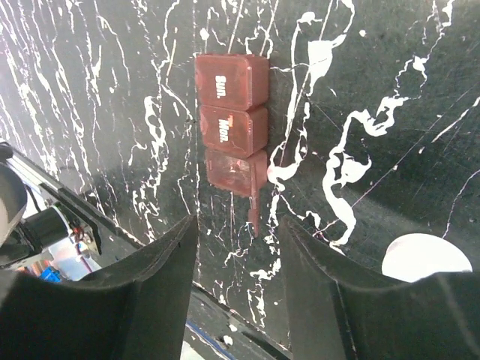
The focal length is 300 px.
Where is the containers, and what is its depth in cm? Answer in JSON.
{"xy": [231, 112], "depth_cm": 17.0}
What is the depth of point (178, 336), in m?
0.11
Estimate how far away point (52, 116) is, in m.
0.40
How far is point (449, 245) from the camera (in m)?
0.14
